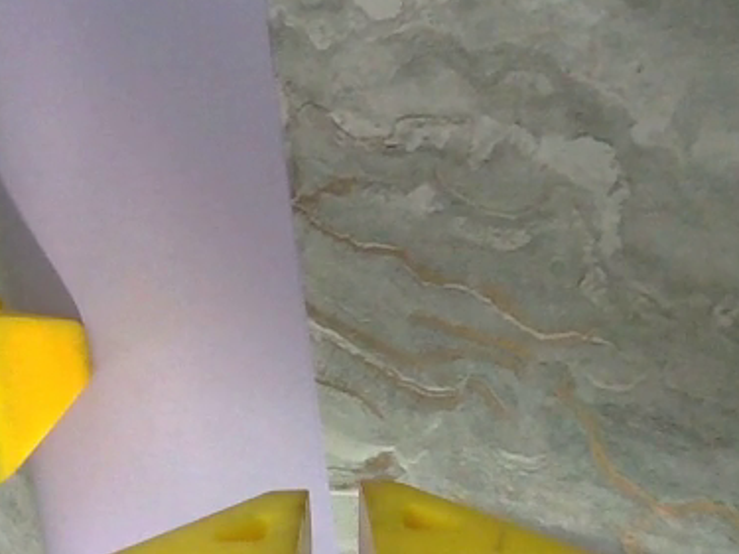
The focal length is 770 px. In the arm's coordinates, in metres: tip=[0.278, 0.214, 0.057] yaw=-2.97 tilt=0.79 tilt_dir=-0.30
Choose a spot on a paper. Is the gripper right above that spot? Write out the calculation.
Paper: pixel (117, 14)
Spot straight below the gripper: (507, 426)
Error right in the picture ≈ -0.097 m
Error up in the picture ≈ 0.077 m
Picture right, in the arm's axes = (cos(yaw), sin(yaw)) = (cos(-2.97), sin(-2.97)) = (-0.985, -0.171)
Picture up, in the arm's axes = (-sin(yaw), cos(yaw)) = (0.171, -0.985)
Move = error right × picture right + error up × picture up = -0.097 × (-0.985, -0.171) + 0.077 × (0.171, -0.985) = (0.109, -0.059) m
Target = tip + move = (0.278, 0.214) + (0.109, -0.059) = (0.387, 0.155) m
Distance to move = √(0.109² + (-0.059)²) = 0.124 m
Lined up (within 0.02 m)? 0.124 ≥ 0.02, so no
